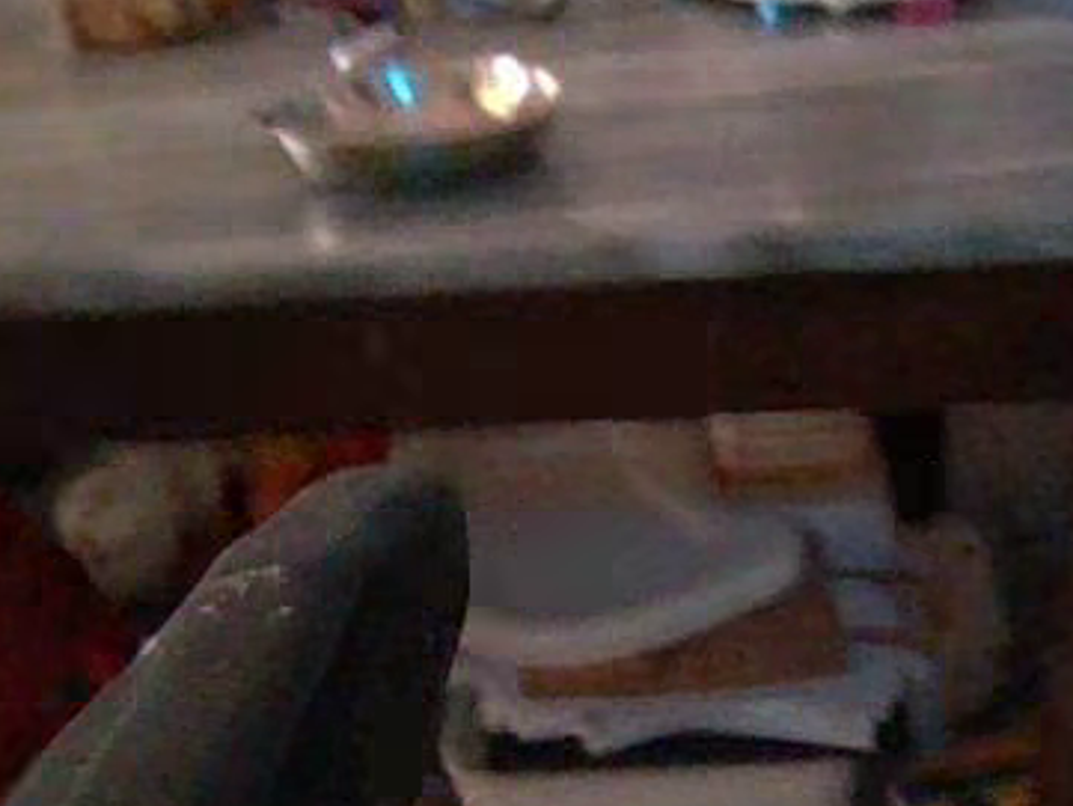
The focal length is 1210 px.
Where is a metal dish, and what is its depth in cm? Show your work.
Pixel: (381, 144)
Edges: (263, 121), (548, 121)
Span in the image = 548 - 263 = 285 px
True span: about 12.5 cm
Distance = focal length * true span / span in the image = 1210 * 12.5 / 285 = 53.1 cm
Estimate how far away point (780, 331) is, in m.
0.475
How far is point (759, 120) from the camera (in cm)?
57.8
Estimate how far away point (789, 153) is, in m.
0.528
